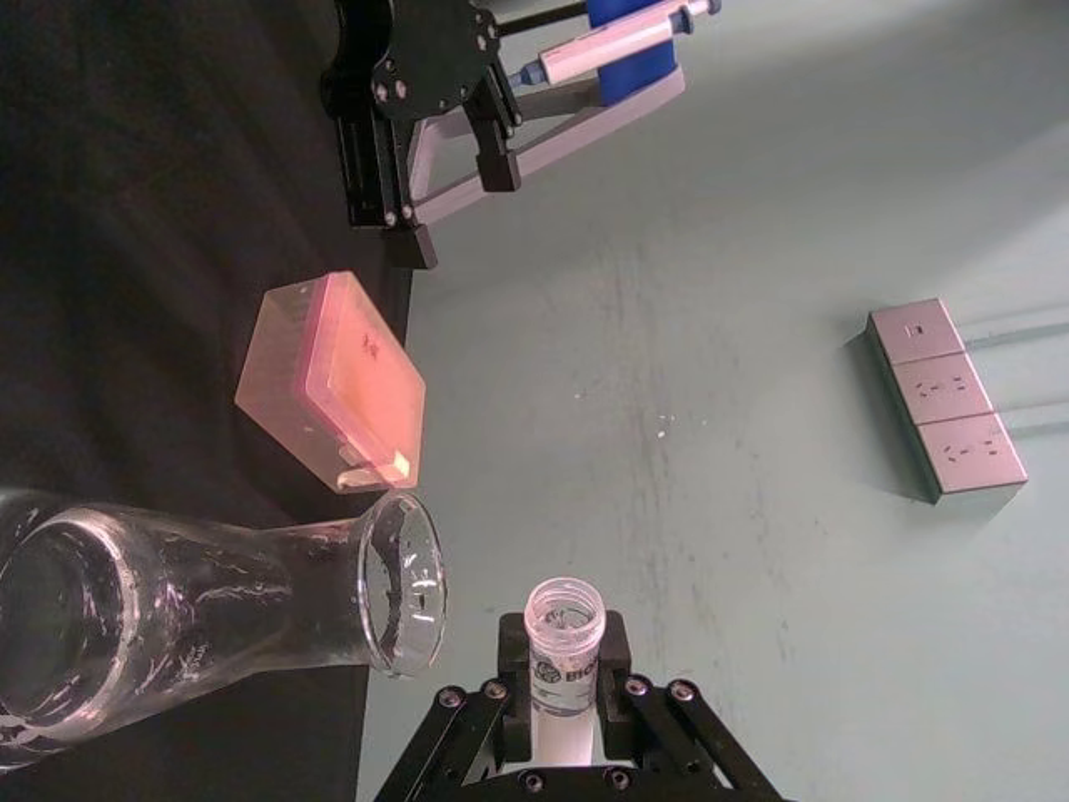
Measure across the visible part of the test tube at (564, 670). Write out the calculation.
Real size ≈ 1.5 cm
Edges: (530, 670), (595, 670)
Size in pixels = 595 − 530 = 65 px
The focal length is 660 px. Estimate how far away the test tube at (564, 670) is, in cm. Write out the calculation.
Distance = focal length × real size ÷ size in pixels = 660 × 1.5 ÷ 65 = 15.2 cm
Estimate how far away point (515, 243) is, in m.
1.077
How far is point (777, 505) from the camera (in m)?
0.760
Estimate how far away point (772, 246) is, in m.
0.945
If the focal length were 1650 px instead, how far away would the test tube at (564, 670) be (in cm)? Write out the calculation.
Distance = focal length × real size ÷ size in pixels = 1650 × 1.5 ÷ 65 = 38.1 cm
